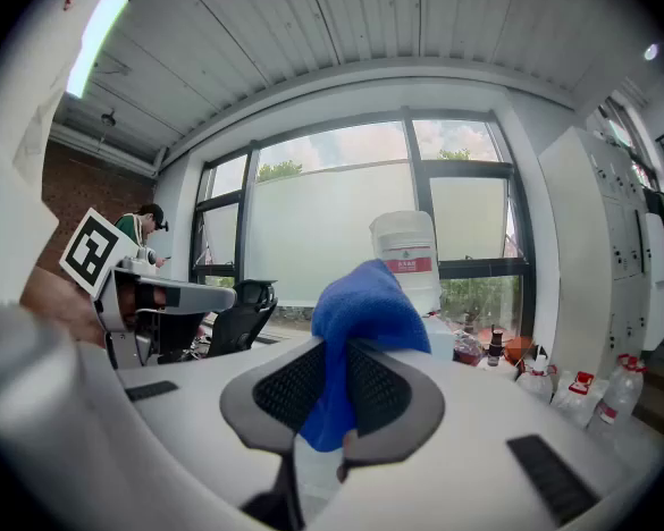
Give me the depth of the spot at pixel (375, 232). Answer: 0.72 m.
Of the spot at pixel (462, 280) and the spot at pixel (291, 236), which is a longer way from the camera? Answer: The spot at pixel (291, 236).
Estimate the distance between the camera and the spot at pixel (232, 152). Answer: 1.78 m.
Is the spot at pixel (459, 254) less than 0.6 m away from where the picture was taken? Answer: No.
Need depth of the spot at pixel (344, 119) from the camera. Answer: 1.36 m.
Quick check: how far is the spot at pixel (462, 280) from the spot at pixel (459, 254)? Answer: 0.22 m.
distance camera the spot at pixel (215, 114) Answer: 1.36 m.
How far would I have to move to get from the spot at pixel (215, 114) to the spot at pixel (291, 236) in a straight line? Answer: 1.82 m.
